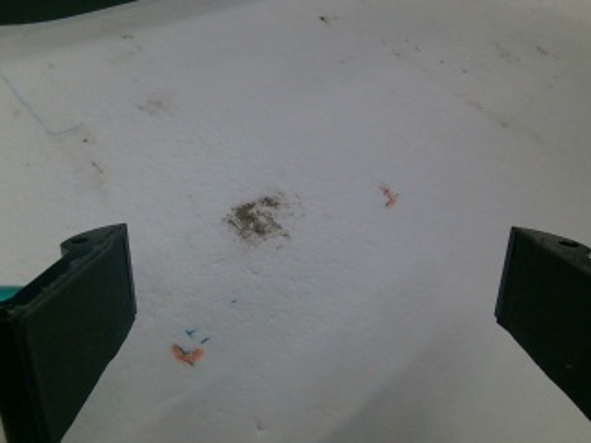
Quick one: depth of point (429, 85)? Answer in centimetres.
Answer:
22.1 cm
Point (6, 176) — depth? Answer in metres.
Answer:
0.139 m
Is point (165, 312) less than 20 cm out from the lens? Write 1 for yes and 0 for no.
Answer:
1
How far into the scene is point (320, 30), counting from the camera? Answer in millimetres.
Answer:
235 mm
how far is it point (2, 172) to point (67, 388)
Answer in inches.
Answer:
4.4 in
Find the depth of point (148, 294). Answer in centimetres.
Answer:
12.4 cm
